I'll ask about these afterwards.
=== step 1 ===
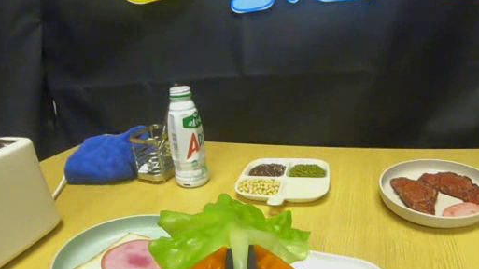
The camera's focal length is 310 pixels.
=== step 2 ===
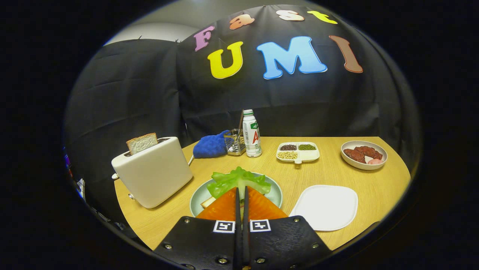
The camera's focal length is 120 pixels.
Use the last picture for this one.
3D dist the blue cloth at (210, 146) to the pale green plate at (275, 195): 15.3 in.
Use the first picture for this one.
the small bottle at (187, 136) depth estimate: 20.9 in.
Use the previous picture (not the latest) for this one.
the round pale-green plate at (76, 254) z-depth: 13.0 in.
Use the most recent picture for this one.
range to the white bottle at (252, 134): 18.0 in.
